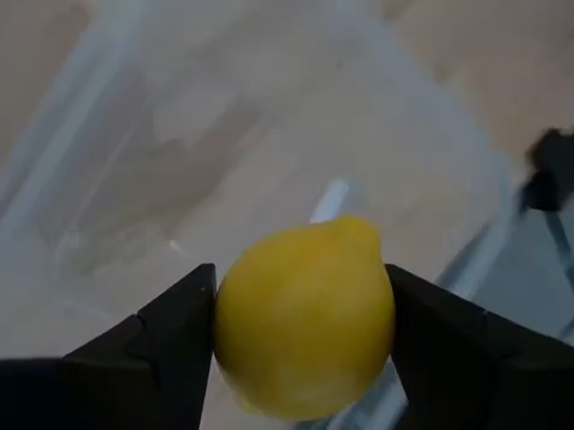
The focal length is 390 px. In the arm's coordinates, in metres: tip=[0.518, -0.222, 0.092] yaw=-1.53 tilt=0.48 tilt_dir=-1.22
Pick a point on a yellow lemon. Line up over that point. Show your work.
Yellow lemon: at (306, 313)
Where the gripper would land: (299, 286)
Gap right in the picture ≈ -0.012 m
Gap up in the picture ≈ 0.004 m
Picture right, in the arm's axes = (cos(yaw), sin(yaw)) = (cos(-1.53), sin(-1.53)) = (0.041, -0.999)
Picture up, in the arm's axes = (-sin(yaw), cos(yaw)) = (0.999, 0.041)
Move = gap right * picture right + gap up * picture up = -0.012 * (0.041, -0.999) + 0.004 * (0.999, 0.041) = (0.004, 0.012) m
Target = tip + move = (0.518, -0.222) + (0.004, 0.012) = (0.522, -0.210) m
Distance to move = sqrt(0.004^2 + 0.012^2) = 0.013 m
Lined up before moving (within 0.02 m)? 0.013 < 0.02, so yes
